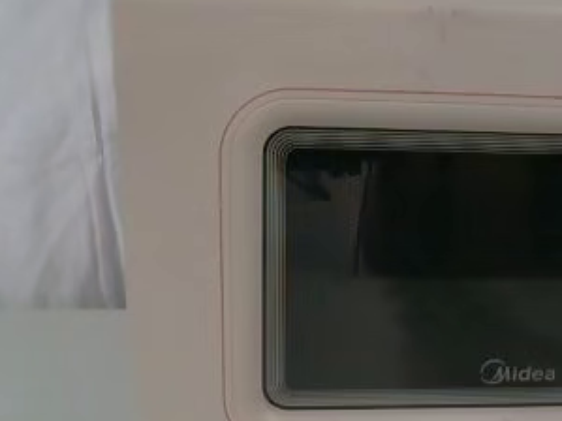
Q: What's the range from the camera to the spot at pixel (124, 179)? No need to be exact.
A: It's roughly 29 cm from the lens.
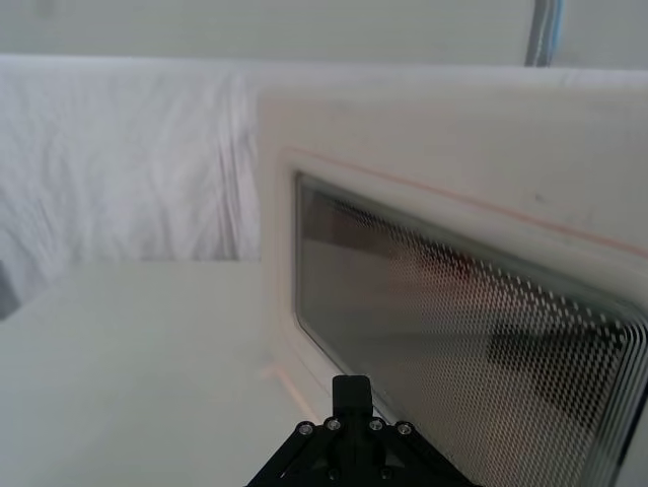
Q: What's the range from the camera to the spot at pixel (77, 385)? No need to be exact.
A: It's roughly 37 cm from the lens.
